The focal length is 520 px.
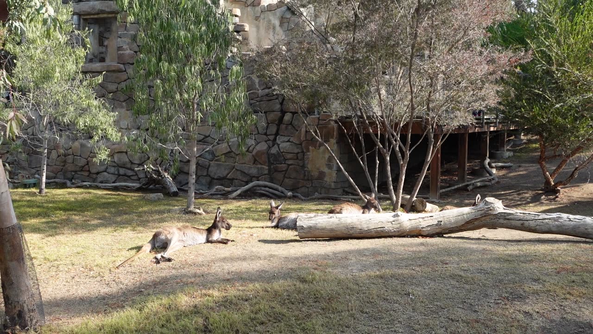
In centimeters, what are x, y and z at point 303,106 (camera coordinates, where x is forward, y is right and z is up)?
(1466, 19, 172)

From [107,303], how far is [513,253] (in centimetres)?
533

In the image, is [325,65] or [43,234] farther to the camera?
[325,65]

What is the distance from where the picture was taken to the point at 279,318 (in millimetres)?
5332

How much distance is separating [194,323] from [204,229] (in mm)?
4021

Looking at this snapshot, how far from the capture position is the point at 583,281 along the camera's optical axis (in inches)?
233

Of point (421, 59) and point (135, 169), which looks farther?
point (135, 169)

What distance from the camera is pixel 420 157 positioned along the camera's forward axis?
21.6 metres

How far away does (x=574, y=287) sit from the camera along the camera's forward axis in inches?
227

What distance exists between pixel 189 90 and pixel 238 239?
12.5ft

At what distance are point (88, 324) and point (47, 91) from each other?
1006 cm

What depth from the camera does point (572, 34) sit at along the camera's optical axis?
1391 cm

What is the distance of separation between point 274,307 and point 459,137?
1406 cm

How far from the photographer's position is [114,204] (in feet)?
46.9

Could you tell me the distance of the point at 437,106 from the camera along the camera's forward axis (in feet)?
37.3

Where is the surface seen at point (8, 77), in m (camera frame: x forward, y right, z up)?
(5.57, -3.12, 0.97)

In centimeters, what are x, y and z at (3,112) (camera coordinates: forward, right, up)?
(1207, -686, 126)

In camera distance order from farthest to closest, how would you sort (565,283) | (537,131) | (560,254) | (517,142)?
1. (517,142)
2. (537,131)
3. (560,254)
4. (565,283)

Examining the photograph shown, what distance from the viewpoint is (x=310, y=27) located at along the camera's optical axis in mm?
13102

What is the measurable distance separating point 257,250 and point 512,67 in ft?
31.4

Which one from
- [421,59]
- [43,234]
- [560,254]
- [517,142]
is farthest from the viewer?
[517,142]

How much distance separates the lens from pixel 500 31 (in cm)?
1986

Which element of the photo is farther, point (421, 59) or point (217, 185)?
point (217, 185)
